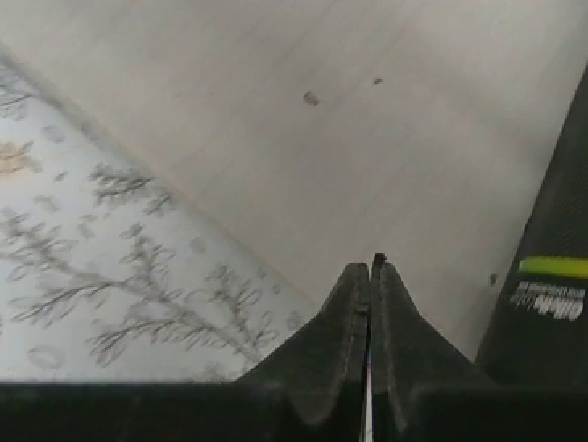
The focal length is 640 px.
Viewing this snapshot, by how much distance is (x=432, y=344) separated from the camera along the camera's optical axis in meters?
0.094

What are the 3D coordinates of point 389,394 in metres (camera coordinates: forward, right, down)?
(0.075, 0.011, 0.020)

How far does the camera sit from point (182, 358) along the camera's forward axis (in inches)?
9.02

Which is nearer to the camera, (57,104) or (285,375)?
(285,375)

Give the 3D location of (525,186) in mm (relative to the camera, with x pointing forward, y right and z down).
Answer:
(186, 71, -11)

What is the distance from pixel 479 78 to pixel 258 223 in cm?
7.9

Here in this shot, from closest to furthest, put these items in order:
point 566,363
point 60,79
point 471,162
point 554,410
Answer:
point 554,410, point 566,363, point 60,79, point 471,162

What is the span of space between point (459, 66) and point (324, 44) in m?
0.042

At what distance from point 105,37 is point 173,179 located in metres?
0.040

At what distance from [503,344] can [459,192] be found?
4.5cm

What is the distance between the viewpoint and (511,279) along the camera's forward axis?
18.0 centimetres

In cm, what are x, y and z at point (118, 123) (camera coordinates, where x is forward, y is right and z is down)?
(16.5, -4.4, -2.5)

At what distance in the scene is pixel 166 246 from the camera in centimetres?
23.0

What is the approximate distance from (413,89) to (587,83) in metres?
0.057

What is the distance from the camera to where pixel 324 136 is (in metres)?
0.175

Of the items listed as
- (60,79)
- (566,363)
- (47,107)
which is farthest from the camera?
(47,107)

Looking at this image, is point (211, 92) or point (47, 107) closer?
point (211, 92)

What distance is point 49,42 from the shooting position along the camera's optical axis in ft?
0.535

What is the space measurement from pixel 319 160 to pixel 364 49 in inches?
1.38

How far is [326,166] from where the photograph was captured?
17.5 centimetres

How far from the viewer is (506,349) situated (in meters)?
0.166

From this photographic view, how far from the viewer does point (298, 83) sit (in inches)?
6.86

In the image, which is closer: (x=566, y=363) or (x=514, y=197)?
(x=566, y=363)
